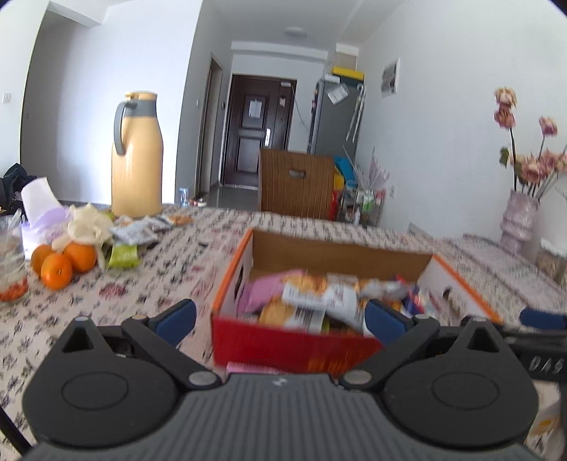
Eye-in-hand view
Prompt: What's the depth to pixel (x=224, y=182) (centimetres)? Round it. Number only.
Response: 476

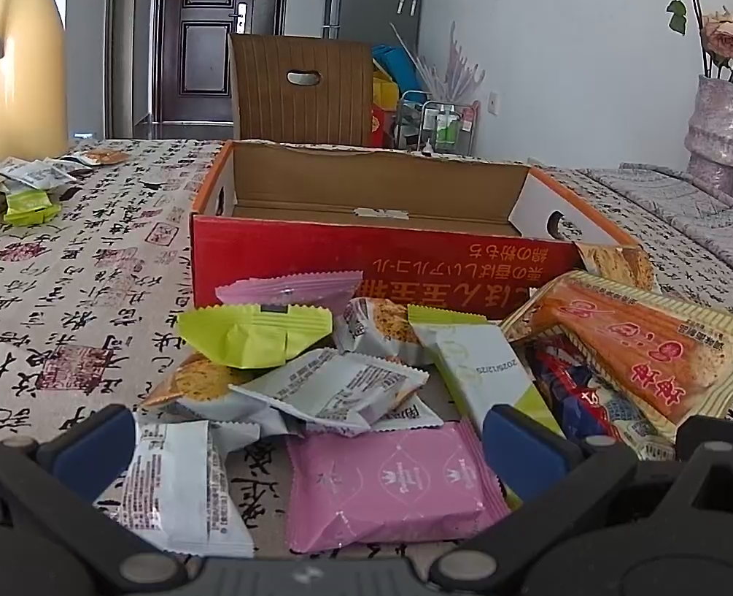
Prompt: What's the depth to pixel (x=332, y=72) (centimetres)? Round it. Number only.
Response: 136

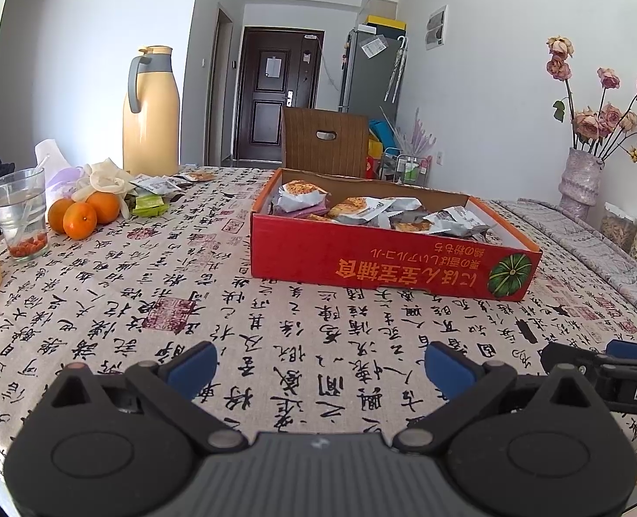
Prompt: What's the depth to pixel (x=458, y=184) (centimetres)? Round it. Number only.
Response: 177

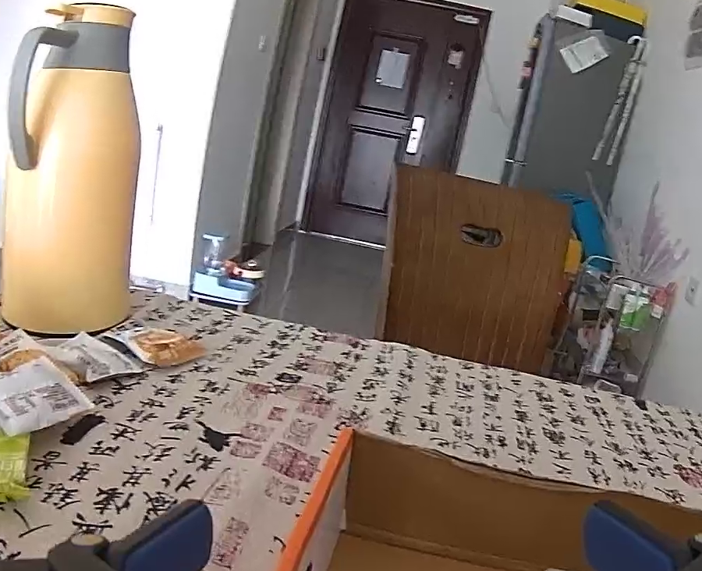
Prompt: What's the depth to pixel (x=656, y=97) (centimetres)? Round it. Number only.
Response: 241

